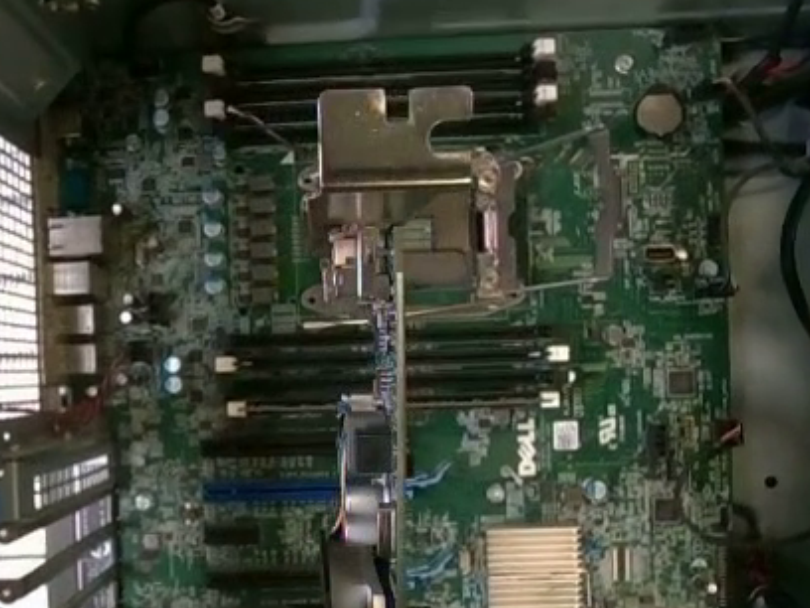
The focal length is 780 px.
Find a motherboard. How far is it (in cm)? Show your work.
Location: (570, 491)
Edges: (100, 390), (728, 356)
Apparent size = √((728 - 100)² + (390 - 356)²) = 629 px
Physical size ≈ 28.7 cm
Distance from the camera = focal length · physical size / apparent size = 780 · 28.7 / 629 = 35.6 cm
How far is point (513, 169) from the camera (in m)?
0.35
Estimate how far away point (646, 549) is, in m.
0.35
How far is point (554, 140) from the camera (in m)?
0.33
